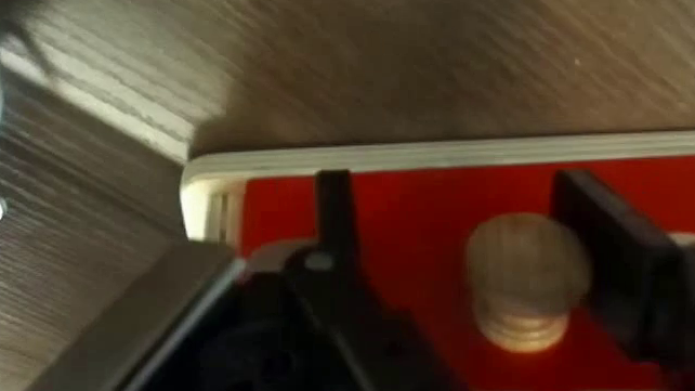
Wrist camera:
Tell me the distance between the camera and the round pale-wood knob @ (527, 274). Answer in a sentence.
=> I'd say 14.6cm.
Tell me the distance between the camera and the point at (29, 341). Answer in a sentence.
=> I'd say 25.8cm.
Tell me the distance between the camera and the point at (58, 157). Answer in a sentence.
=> I'd say 20.5cm.
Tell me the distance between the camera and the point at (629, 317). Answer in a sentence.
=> I'd say 13.6cm.
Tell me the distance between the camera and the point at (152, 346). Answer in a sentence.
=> I'd say 10.3cm.
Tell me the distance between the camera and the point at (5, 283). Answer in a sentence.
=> I'd say 23.9cm.
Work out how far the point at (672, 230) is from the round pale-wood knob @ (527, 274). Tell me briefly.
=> approx 5.1cm
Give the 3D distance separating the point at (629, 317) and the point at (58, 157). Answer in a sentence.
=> My estimate is 14.3cm.
